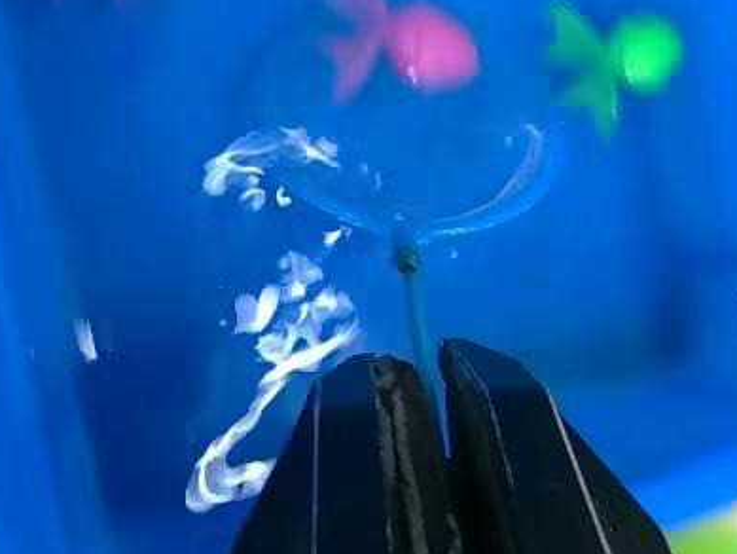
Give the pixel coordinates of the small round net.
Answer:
[415, 192]

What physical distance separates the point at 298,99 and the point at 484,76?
48 millimetres

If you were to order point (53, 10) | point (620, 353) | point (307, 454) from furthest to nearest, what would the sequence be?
point (620, 353)
point (53, 10)
point (307, 454)

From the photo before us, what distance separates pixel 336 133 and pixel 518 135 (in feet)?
0.158

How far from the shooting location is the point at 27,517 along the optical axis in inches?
3.49

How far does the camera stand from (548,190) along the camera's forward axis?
0.189 m

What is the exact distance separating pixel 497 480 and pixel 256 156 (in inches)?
4.26

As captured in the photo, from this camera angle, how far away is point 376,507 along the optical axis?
0.062m

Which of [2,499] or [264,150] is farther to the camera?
[264,150]

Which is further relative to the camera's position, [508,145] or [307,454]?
[508,145]

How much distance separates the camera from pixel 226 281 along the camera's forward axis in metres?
0.153

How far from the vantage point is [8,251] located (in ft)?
0.309

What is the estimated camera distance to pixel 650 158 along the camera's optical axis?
20.3 centimetres

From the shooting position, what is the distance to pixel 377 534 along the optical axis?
0.060 meters

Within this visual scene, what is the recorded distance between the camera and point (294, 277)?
0.519ft

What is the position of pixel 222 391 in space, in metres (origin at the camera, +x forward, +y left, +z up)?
(0.150, 0.030, -0.023)

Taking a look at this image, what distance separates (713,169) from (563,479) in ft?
0.538

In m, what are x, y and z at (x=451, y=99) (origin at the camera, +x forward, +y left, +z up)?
(0.177, -0.020, 0.042)
